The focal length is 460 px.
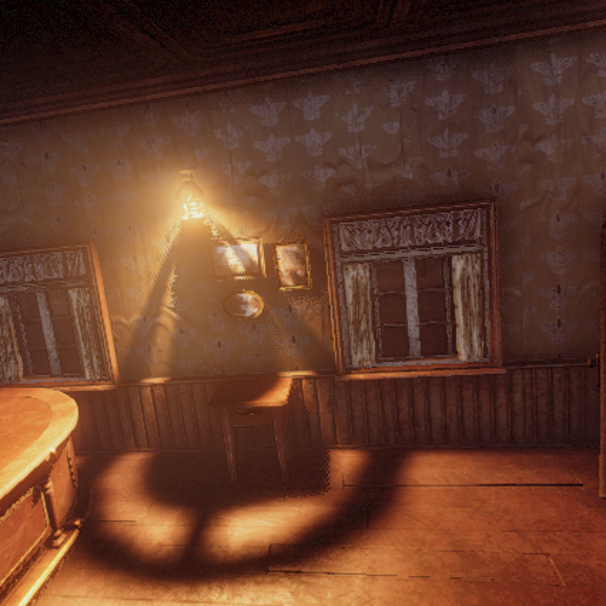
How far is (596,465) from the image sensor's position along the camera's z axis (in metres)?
4.45

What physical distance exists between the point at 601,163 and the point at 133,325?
476 centimetres

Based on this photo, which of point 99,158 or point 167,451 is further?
point 167,451

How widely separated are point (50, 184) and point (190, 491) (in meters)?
3.46

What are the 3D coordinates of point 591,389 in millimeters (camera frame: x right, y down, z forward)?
(2690, 794, 4620)

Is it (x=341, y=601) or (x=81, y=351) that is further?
(x=81, y=351)

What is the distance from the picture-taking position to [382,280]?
1826 centimetres

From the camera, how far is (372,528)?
12.6 feet

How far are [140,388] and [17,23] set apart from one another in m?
3.62

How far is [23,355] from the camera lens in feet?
30.4

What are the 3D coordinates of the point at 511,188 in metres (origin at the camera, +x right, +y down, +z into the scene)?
(1.87, -1.06, 4.26)

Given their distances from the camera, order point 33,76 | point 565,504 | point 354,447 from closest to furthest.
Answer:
1. point 33,76
2. point 565,504
3. point 354,447

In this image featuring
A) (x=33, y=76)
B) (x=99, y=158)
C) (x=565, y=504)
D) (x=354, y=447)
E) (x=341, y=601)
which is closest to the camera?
(x=341, y=601)

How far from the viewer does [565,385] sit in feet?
15.2

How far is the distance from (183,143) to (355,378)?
2.91 metres

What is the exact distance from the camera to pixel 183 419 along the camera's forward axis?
5.07m

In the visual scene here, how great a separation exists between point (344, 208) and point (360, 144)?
0.61 m

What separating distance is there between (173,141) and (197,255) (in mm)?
1168

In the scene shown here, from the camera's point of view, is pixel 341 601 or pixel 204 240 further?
pixel 204 240

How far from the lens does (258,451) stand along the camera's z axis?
16.6 ft

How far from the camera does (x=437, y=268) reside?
19.4m

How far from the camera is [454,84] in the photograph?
407 cm

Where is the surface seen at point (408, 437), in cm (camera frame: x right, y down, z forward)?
(106, 135, 490)
